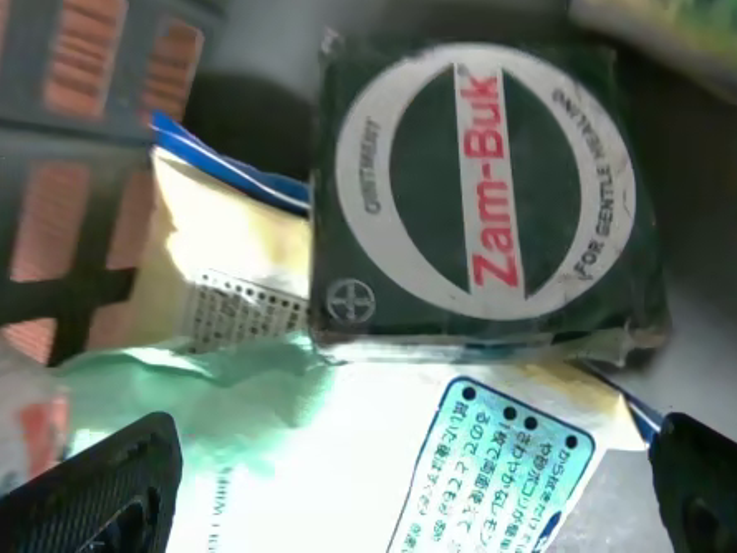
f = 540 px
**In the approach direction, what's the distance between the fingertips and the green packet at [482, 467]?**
In the pointing direction, the distance still to close between the jaws and the green packet at [482, 467] is 1.5 centimeters.

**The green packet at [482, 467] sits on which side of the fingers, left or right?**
In the photo, the green packet at [482, 467] is found to the right of the gripper.

